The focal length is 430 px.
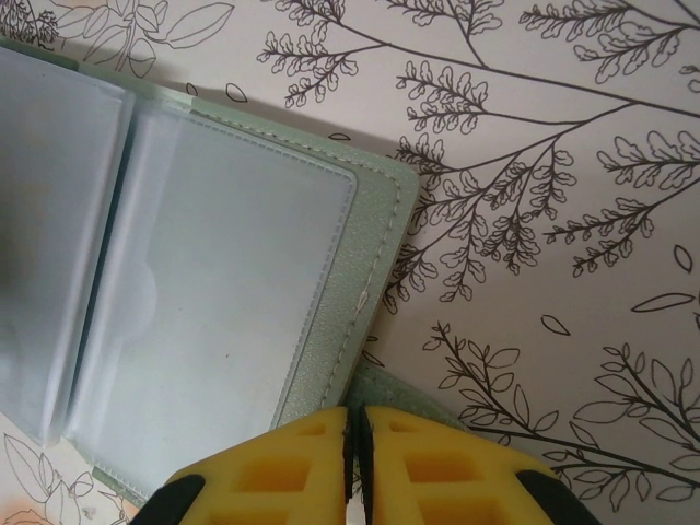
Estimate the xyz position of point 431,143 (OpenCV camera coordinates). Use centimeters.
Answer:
(1.6, -2.4, 8.7)

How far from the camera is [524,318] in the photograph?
0.08m

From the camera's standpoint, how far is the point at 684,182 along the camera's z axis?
7.3 cm

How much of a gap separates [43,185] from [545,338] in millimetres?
124

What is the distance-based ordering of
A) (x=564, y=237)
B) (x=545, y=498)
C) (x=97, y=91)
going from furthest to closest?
(x=97, y=91)
(x=564, y=237)
(x=545, y=498)

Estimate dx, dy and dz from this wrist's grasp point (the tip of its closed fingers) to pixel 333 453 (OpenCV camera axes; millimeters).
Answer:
(-4, -5, -25)

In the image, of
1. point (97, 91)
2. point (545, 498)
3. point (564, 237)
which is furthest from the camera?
point (97, 91)

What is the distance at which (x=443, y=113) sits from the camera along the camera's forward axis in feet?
0.28

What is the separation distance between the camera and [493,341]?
0.279ft

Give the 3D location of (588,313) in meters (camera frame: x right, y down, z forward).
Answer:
(0.044, 0.010, 0.079)

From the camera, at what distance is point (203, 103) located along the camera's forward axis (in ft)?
0.33

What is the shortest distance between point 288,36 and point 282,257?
0.05 meters

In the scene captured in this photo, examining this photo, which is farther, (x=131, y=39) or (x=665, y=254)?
(x=131, y=39)

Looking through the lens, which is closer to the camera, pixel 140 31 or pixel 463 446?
pixel 463 446

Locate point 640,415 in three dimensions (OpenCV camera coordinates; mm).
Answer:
(52, 28, 77)

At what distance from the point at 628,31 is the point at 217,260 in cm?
9.2

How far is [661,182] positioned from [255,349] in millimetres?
86

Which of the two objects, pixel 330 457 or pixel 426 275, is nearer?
pixel 330 457

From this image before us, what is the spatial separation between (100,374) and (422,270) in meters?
0.09

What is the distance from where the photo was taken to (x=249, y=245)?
9.5 centimetres

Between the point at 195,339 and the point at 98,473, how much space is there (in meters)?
0.06

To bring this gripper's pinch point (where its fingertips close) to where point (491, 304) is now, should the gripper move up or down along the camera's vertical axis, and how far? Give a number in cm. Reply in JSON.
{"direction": "up", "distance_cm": 2.7}

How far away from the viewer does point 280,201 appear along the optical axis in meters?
0.09

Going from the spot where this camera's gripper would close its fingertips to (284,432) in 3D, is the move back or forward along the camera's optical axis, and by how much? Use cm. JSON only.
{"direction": "back", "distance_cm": 1.7}

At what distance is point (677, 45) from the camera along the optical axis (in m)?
0.07

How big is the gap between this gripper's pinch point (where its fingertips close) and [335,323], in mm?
24

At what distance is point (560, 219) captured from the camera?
8.0 centimetres
